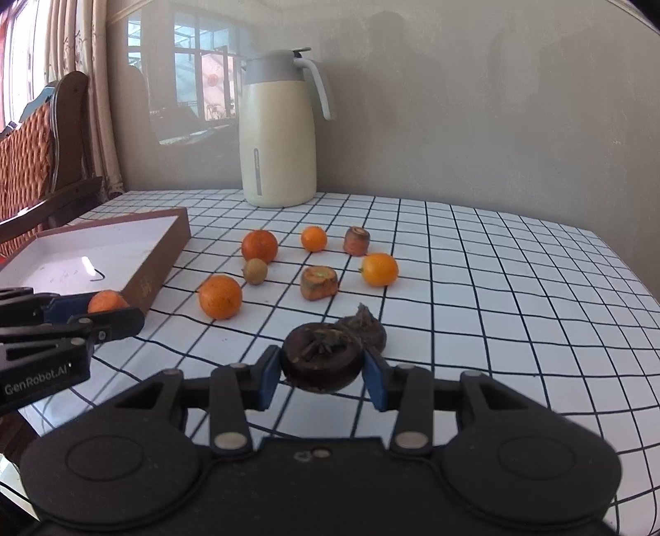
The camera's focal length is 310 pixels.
Query: Scanning this photo from top to bottom, which of the cream thermos jug or the carrot stub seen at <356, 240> do you reach last?
Result: the carrot stub
Query: Which way in the image should the orange seen at <221, 295> be dragged so it ends up nearer the carrot stub, right or left?
Result: right
Query: If this photo were rotated a quarter turn counterclockwise, would the orange seen at <221, 295> end up below or above the carrot stub?
Result: below
